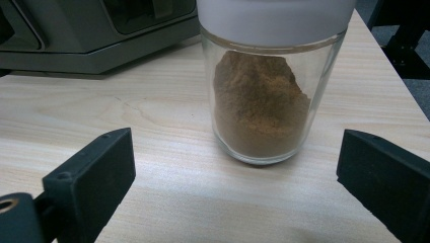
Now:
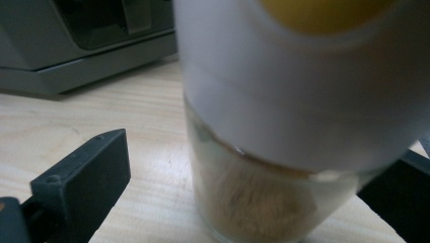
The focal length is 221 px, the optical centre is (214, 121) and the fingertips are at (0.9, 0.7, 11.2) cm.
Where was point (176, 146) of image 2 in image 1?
[197, 104]
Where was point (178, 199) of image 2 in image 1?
[202, 139]
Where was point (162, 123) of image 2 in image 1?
[185, 89]
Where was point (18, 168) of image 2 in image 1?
[80, 124]
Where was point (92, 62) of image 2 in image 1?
[128, 45]
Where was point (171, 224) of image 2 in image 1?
[196, 154]
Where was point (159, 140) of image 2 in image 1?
[183, 100]
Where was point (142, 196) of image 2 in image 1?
[172, 137]
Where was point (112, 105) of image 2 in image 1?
[143, 80]
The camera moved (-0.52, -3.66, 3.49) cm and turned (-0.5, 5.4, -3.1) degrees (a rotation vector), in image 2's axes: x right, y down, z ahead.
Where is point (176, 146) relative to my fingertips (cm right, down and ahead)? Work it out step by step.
Same point in image 1: (197, 104)
Lens distortion: small
With the camera's turn undone = (197, 104) rotated by (0.5, -5.4, 3.1) degrees = (177, 100)
Shift in y = 100 - 146 = -46 px
Pixels from centre = 100 - 121 = -21 px
Depth = (focal length * move down - pixels from centre * move ahead) / shift = (221 * (-3.66) - (-21) * 3.49) / (-46) = (-808.86 - (-73.29)) / (-46) = -735.57 / (-46) = 16.0 cm
Right of the camera = (x - centre x) * depth / focal length = (176 - 214) * 16.0 / 221 = -2.8 cm
Down from the camera = (y - centre y) * depth / focal length = (146 - 121) * 16.0 / 221 = 1.8 cm
From the fingertips = (right, down, depth) - fingertips = (-2.8, 1.8, 16.0) - (0.9, 0.7, 11.2) = (-3.7, 1.1, 4.8) cm
Between the fingers? no
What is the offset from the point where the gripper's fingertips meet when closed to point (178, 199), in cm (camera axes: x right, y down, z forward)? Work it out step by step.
Same point in image 1: (202, 139)
Lens distortion: small
With the camera's turn undone = (202, 139) rotated by (0.5, -5.4, 3.1) degrees = (180, 136)
Shift in y = 136 - 199 = -63 px
Pixels from centre = 136 - 121 = 15 px
Depth = (focal length * move down - pixels from centre * move ahead) / shift = (221 * (-3.66) - 15 * 3.49) / (-63) = (-808.86 - 52.35) / (-63) = -861.21 / (-63) = 13.7 cm
Right of the camera = (x - centre x) * depth / focal length = (178 - 214) * 13.7 / 221 = -2.2 cm
Down from the camera = (y - centre y) * depth / focal length = (199 - 121) * 13.7 / 221 = 4.8 cm
From the fingertips = (right, down, depth) - fingertips = (-2.2, 4.8, 13.7) - (0.9, 0.7, 11.2) = (-3.1, 4.1, 2.5) cm
Between the fingers? no
